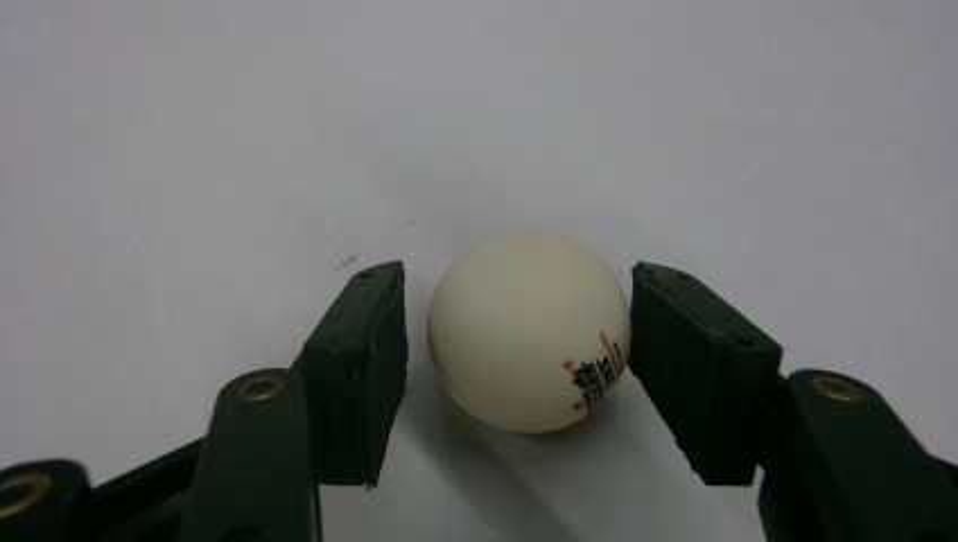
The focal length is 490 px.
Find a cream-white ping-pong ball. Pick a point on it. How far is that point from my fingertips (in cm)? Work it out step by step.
Where the fingertips would meet: pixel (517, 299), depth ≈ 11.2 cm
Cream-white ping-pong ball: pixel (525, 328), depth ≈ 7.5 cm
Ahead = object depth - fingertip depth = 7.5 - 11.2 = -3.7 cm
Right of the fingertips ≈ -0.2 cm
Down from the fingertips ≈ 0.2 cm
Distance = √(ahead² + right² + down²) = √((-3.7)² + (-0.2)² + 0.2²) = 3.7 cm
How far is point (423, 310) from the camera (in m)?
0.12
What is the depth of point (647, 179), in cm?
13.8
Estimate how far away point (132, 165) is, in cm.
12.8
